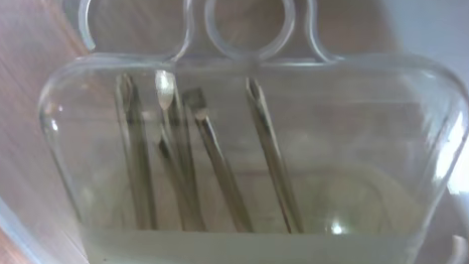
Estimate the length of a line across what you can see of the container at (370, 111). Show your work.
True span ≈ 26.6 cm
Opposite edges: (49, 145), (462, 145)
Span in pixels = 462 − 49 = 413 px
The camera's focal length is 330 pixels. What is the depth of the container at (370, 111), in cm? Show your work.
Distance = focal length × true span / span in pixels = 330 × 26.6 / 413 = 21.3 cm
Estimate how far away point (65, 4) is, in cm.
18.8
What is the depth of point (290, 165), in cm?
20.6
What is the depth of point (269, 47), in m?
0.187
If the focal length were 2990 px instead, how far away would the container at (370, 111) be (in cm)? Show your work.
Distance = focal length × true span / span in pixels = 2990 × 26.6 / 413 = 192.6 cm
